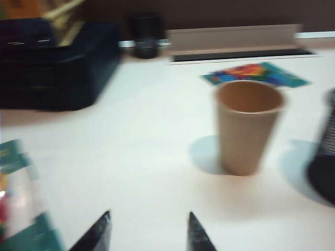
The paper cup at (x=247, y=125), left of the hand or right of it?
Right.
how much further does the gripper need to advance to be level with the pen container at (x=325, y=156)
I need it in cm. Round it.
Approximately 14 centimetres.
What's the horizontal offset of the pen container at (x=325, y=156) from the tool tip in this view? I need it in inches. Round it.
Right: 6 inches.
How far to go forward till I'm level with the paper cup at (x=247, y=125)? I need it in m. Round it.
Approximately 0.14 metres.
